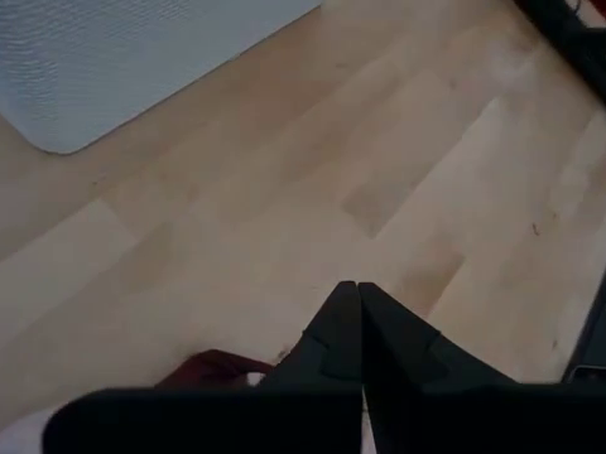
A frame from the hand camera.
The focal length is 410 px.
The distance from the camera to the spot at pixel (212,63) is 14in.
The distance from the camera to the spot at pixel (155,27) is 10in.
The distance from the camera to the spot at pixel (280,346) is 13in.
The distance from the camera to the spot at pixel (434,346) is 3in.
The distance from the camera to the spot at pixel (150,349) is 11in.
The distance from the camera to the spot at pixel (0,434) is 10in.
